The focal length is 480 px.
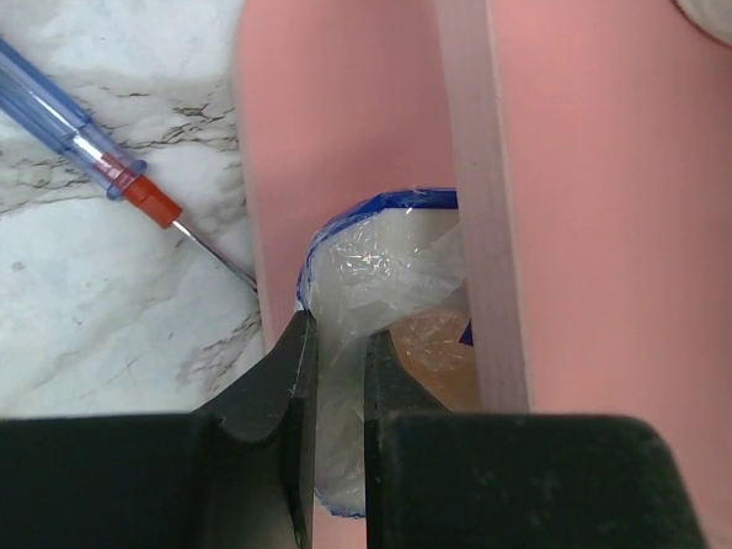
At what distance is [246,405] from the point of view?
0.083 metres

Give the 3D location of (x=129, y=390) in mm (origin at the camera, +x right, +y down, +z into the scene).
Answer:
(-114, 56, 232)

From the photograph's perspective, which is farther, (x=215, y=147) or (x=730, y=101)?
(x=215, y=147)

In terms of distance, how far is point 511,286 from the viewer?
95 mm

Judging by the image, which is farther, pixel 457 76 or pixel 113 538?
pixel 457 76

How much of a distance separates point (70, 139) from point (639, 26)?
215 millimetres

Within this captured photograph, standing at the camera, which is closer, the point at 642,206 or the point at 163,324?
the point at 642,206

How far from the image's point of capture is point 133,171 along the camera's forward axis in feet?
0.713

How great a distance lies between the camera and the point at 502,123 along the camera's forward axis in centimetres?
9.1

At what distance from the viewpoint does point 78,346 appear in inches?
8.74

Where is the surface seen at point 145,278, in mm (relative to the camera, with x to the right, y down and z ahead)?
(-108, 2, 237)

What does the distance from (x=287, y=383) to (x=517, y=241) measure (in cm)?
5.2

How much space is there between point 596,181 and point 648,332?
39mm

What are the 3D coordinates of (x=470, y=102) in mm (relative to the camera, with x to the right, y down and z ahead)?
(21, -34, 96)

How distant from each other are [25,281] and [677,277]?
247 mm

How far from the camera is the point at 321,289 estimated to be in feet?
0.433

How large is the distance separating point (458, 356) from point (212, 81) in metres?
0.203

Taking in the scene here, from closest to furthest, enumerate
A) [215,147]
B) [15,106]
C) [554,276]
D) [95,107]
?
[554,276], [15,106], [95,107], [215,147]

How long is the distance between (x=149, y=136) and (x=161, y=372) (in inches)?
4.62

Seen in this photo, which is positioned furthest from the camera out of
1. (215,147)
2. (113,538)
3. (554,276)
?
(215,147)

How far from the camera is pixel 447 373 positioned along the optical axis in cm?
13.4

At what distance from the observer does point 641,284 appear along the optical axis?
112 mm

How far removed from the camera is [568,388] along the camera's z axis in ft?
0.324
